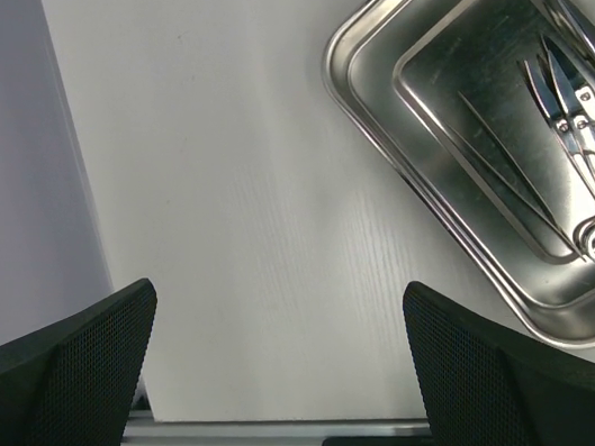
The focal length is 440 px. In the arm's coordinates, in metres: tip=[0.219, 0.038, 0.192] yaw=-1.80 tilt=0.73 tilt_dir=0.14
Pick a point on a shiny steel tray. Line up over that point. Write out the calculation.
Shiny steel tray: pixel (423, 67)
Where the gripper would land: (358, 213)
Gap right in the picture: about 0.040 m
Gap up in the picture: about 0.099 m
Picture right, in the arm's axes = (cos(yaw), sin(yaw)) = (cos(-1.80), sin(-1.80)) = (-0.227, -0.974)
Picture up, in the arm's axes = (-sin(yaw), cos(yaw)) = (0.974, -0.227)
Move = gap right * picture right + gap up * picture up = 0.040 * (-0.227, -0.974) + 0.099 * (0.974, -0.227) = (0.087, -0.061) m
New position = tip + move = (0.219, 0.038) + (0.087, -0.061) = (0.306, -0.023) m
Length of the move = sqrt(0.087^2 + (-0.061)^2) = 0.106 m
Lined up already (within 0.02 m)? 0.106 >= 0.02, so no
